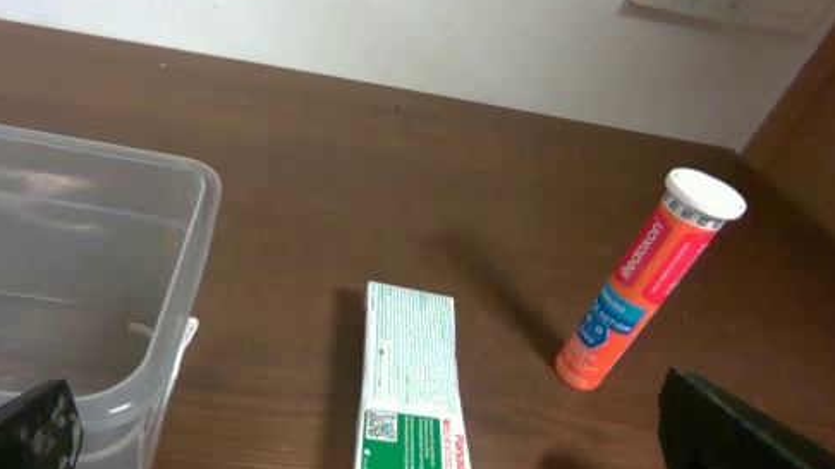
Q: I want to know the distance between the gripper fingertips and the white cap. Round it.
A: about 23 centimeters
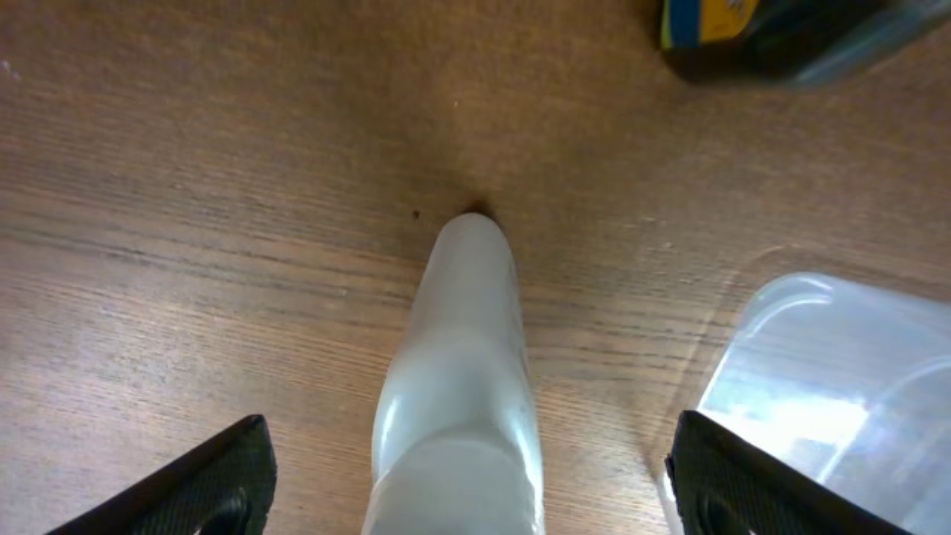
Q: I want to know the distance between the gripper fingertips and the dark bottle at <767, 42>. Round it.
A: about 10 centimeters
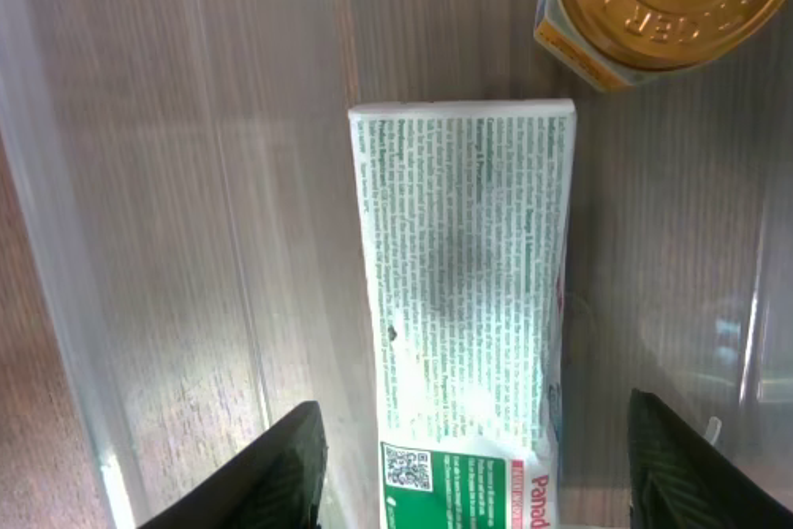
Q: I want to know the distance between the gripper fingertips and the gold lid. Round it.
A: about 8 centimeters
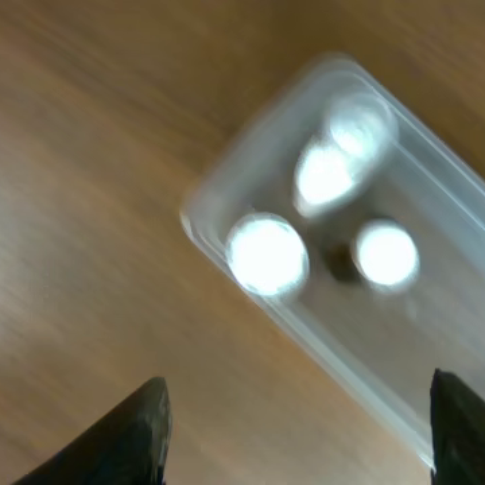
Q: I want to know the distance between the gripper fingertips and the white cap at <267, 253>. Round it.
A: about 11 centimeters
